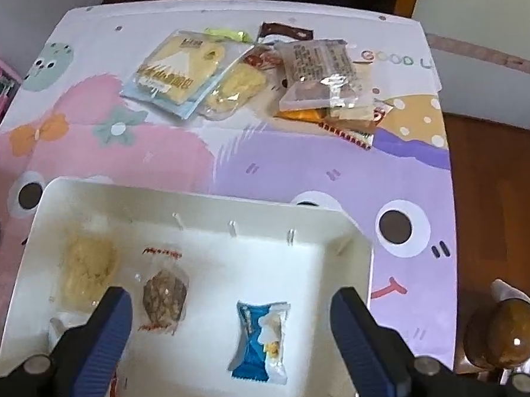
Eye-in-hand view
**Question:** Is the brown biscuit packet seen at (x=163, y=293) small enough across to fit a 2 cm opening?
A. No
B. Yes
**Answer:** A.

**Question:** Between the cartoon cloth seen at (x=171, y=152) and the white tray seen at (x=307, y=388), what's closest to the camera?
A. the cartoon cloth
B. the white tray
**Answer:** B.

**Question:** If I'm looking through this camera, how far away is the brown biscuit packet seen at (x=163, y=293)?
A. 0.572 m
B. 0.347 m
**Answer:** B.

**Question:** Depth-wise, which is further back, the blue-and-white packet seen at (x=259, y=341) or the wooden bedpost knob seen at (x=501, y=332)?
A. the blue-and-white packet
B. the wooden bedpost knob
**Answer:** B.

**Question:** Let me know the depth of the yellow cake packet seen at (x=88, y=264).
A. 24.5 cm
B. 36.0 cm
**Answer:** B.

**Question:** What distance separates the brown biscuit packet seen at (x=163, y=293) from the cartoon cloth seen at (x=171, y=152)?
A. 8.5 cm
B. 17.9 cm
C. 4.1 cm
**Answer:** B.

